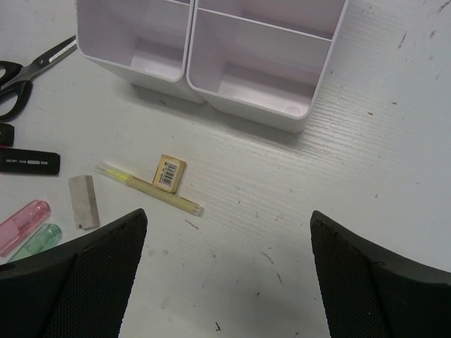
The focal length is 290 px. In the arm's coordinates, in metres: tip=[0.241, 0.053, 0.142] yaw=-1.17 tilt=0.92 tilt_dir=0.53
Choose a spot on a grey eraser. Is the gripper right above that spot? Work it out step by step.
Grey eraser: pixel (82, 190)
Spot straight below the gripper: (257, 205)
Gap right in the picture ≈ -0.179 m
Gap up in the picture ≈ 0.012 m
Picture right, in the arm's axes = (cos(yaw), sin(yaw)) = (cos(-1.17), sin(-1.17)) = (0.390, -0.921)
Picture up, in the arm's axes = (-sin(yaw), cos(yaw)) = (0.921, 0.390)
Move = gap right × picture right + gap up × picture up = -0.179 × (0.390, -0.921) + 0.012 × (0.921, 0.390) = (-0.059, 0.170) m
New position = tip + move = (0.241, 0.053) + (-0.059, 0.170) = (0.182, 0.223) m
Length of the move = √((-0.059)² + 0.170²) = 0.180 m
Lined up (within 0.02 m)? 0.180 ≥ 0.02, so no
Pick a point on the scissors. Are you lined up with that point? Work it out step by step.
Scissors: pixel (16, 82)
Spot straight below the gripper: (257, 205)
Gap right in the picture ≈ -0.265 m
Gap up in the picture ≈ 0.130 m
Picture right, in the arm's axes = (cos(yaw), sin(yaw)) = (cos(-1.17), sin(-1.17)) = (0.390, -0.921)
Picture up, in the arm's axes = (-sin(yaw), cos(yaw)) = (0.921, 0.390)
Move = gap right × picture right + gap up × picture up = -0.265 × (0.390, -0.921) + 0.130 × (0.921, 0.390) = (0.016, 0.295) m
New position = tip + move = (0.241, 0.053) + (0.016, 0.295) = (0.257, 0.348) m
Length of the move = √(0.016² + 0.295²) = 0.295 m
Lined up (within 0.02 m)? 0.295 ≥ 0.02, so no
